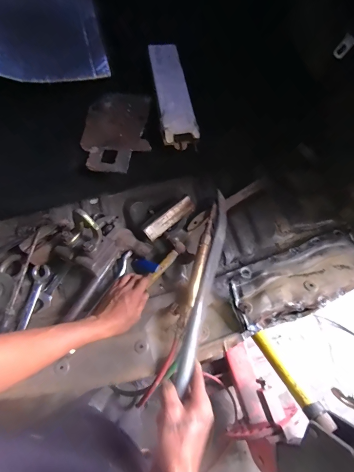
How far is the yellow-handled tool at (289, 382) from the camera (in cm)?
84.8
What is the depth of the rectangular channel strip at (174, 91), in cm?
69.7
